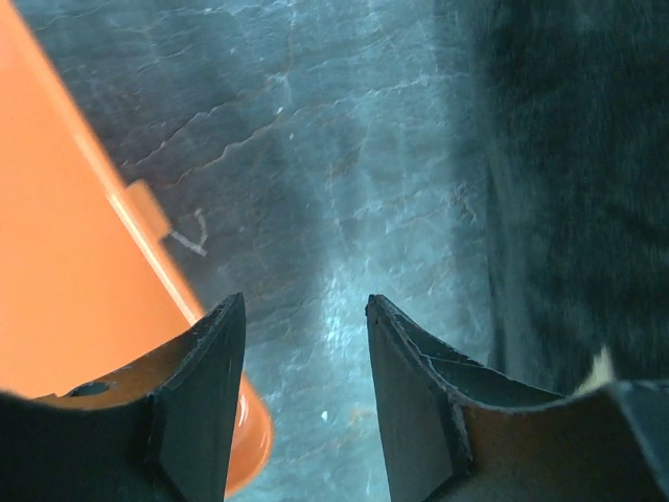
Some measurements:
| distance from camera to the spot at (446, 98) | 23.9cm. |
| distance from camera to the spot at (5, 373) | 16.6cm. |
| distance from camera to the spot at (442, 233) | 25.5cm. |
| distance from camera to the spot at (436, 203) | 25.1cm. |
| distance from camera to the spot at (101, 225) | 16.8cm. |
| distance from camera to the spot at (274, 183) | 24.1cm. |
